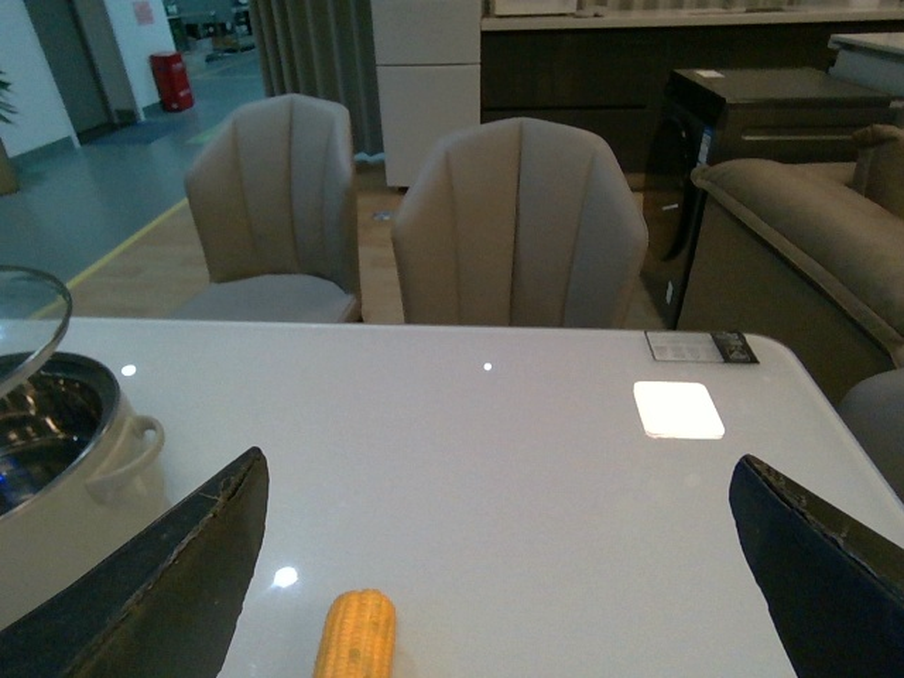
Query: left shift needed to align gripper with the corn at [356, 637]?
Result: Yes
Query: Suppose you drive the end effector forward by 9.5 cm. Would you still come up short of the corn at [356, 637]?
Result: Yes
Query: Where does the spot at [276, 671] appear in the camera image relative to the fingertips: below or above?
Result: Below
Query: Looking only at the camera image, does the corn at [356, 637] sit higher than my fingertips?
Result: No
